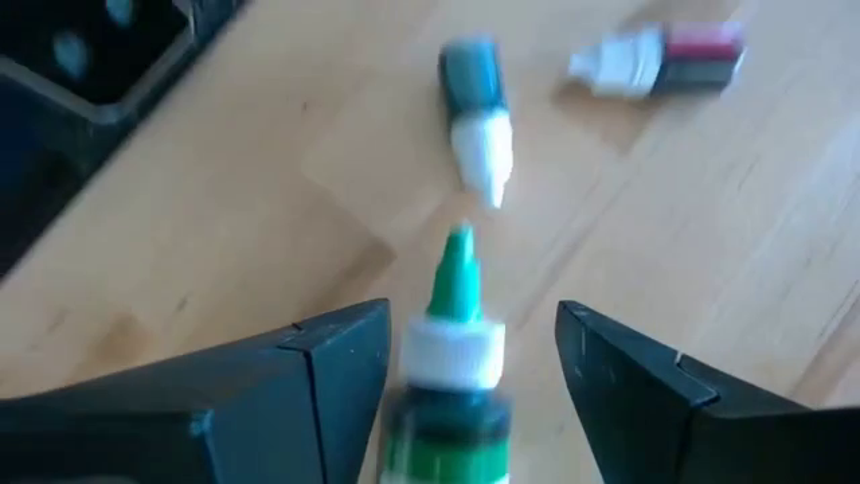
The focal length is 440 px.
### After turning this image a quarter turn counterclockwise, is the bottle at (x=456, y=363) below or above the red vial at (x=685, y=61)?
below

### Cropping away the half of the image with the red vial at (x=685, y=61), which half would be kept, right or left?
left

